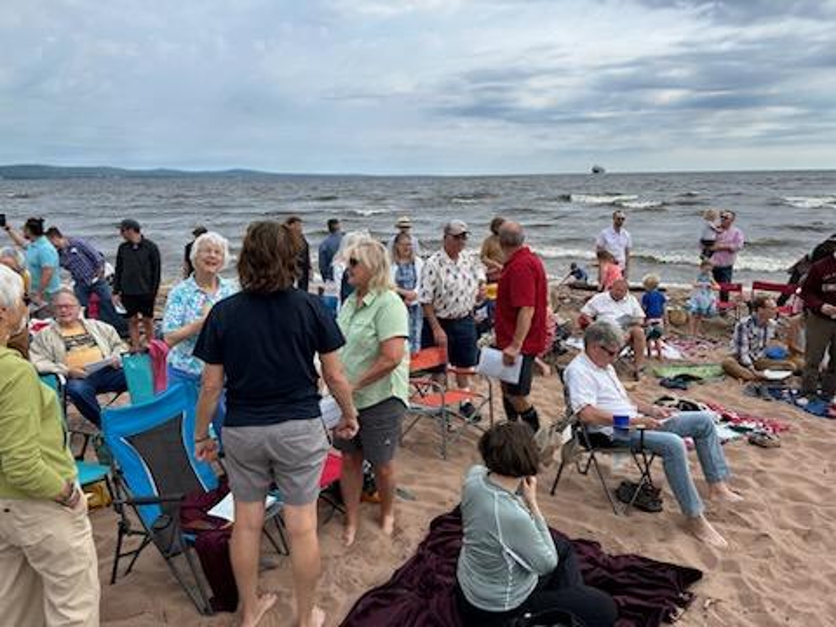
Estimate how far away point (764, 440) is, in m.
5.266
